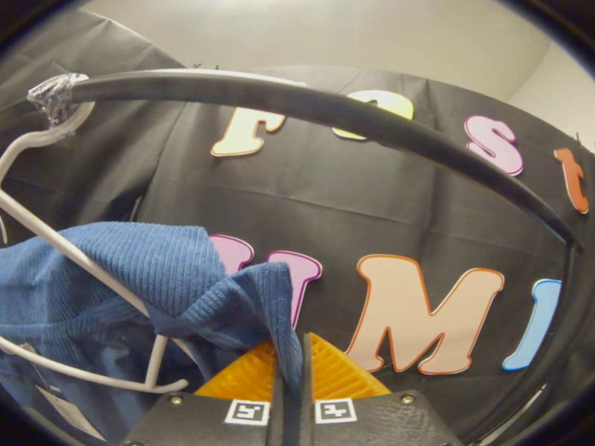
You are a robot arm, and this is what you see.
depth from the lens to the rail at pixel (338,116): 8 centimeters.
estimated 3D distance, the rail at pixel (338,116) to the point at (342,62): 103 centimeters.
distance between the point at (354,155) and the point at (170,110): 76 centimeters.
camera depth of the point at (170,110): 76 centimeters.
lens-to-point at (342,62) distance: 78 centimeters.
